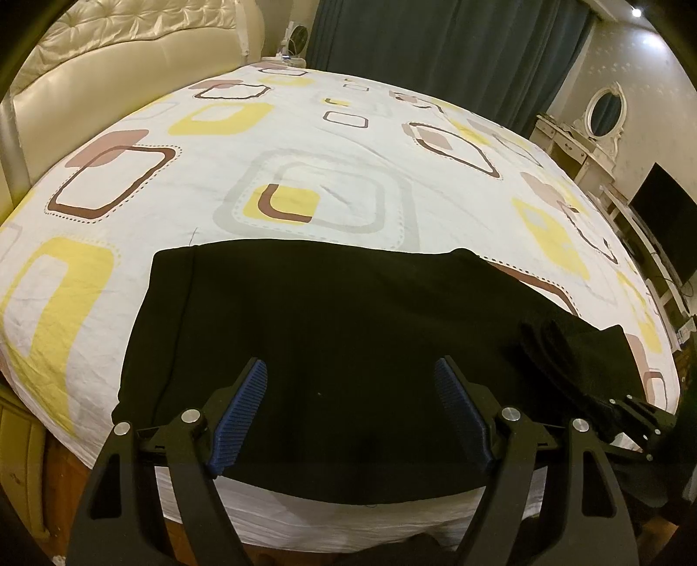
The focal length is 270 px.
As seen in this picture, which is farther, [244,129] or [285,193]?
[244,129]

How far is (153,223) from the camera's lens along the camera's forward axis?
244 millimetres

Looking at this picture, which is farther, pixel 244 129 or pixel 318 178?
pixel 244 129

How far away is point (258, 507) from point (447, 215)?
1.312 feet

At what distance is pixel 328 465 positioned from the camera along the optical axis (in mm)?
130

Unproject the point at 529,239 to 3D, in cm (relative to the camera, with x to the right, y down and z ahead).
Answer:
(31.8, -9.3, 39.6)

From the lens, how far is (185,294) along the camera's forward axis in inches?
6.87

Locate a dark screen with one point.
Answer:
(667, 222)

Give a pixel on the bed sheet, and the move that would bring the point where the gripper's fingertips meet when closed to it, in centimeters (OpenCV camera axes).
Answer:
(331,153), offset (-3.3, -26.9, 28.2)

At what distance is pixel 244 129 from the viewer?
0.429m

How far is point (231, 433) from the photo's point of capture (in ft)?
0.224

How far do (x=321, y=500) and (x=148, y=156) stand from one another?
0.539m

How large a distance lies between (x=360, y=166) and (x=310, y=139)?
12.8 centimetres

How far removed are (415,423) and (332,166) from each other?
36.4 centimetres

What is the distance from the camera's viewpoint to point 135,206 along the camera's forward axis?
0.254 meters

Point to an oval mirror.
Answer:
[606,113]

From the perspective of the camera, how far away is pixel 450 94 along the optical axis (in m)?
2.153

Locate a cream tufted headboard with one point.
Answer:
[109,48]

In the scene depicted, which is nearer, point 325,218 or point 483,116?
point 325,218

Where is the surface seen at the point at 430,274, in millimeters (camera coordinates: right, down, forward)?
(76, -17, 250)

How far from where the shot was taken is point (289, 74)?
913mm
